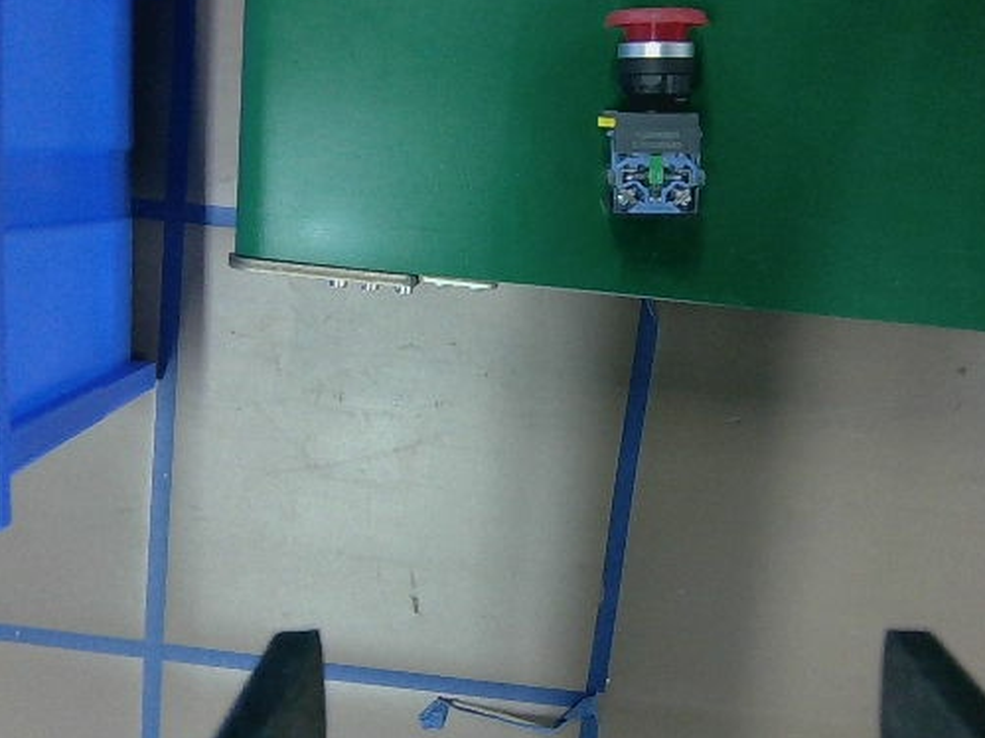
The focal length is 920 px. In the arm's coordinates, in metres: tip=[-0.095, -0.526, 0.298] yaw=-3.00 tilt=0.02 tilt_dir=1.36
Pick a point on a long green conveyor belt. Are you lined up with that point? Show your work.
Long green conveyor belt: pixel (936, 127)
Where the gripper would land: (572, 355)
Offset right in the image ≈ 0.150 m
Offset up in the image ≈ 0.104 m
Image right, in the arm's axes = (cos(yaw), sin(yaw)) = (cos(-3.00), sin(-3.00)) = (-0.990, -0.141)
Image up, in the arm's axes = (-sin(yaw), cos(yaw)) = (0.141, -0.990)
Move = offset right × image right + offset up × image up = 0.150 × (-0.990, -0.141) + 0.104 × (0.141, -0.990) = (-0.134, -0.124) m
Goal = tip + move = (-0.095, -0.526) + (-0.134, -0.124) = (-0.229, -0.650) m
Distance to move = √((-0.134)² + (-0.124)²) = 0.183 m
Lined up (within 0.02 m)? 0.183 ≥ 0.02, so no
